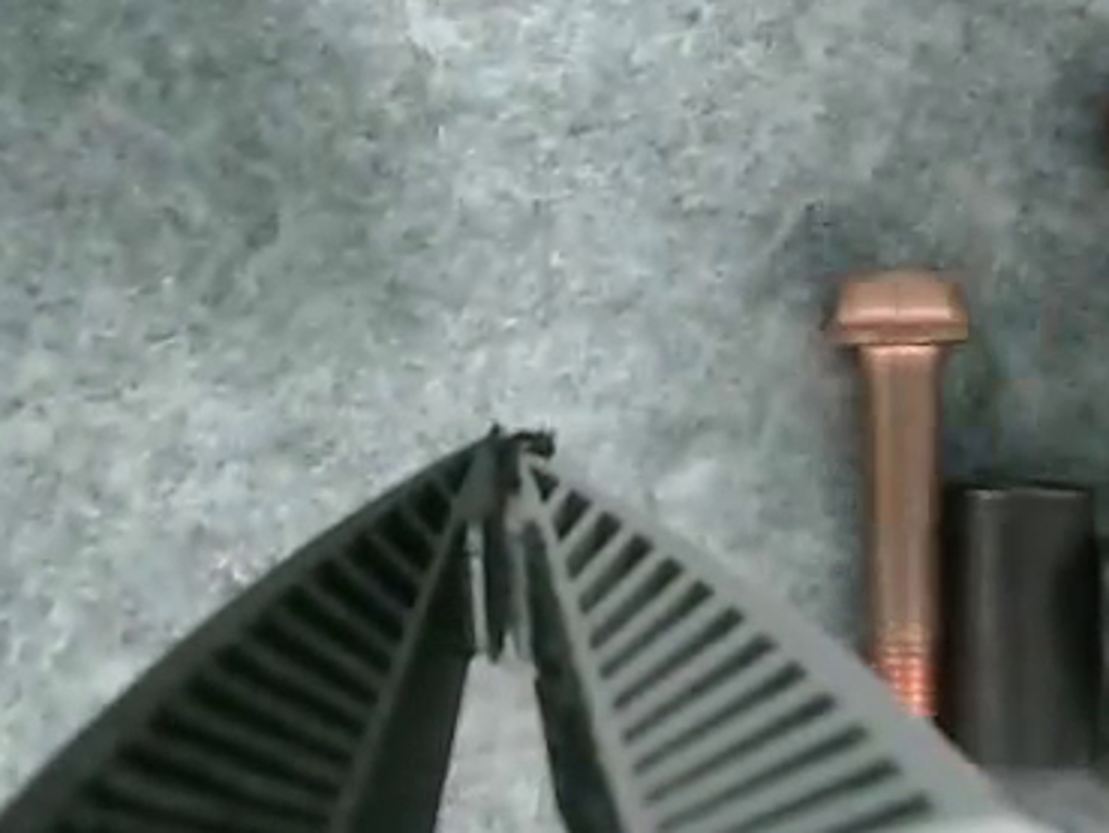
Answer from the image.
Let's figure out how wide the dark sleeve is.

Looks like 0.019 m.

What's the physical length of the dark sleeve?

I'd guess 0.034 m.

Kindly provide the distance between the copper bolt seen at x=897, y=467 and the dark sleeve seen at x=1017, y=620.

I get 0.023 m.

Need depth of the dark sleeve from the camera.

I'd say 0.167 m.

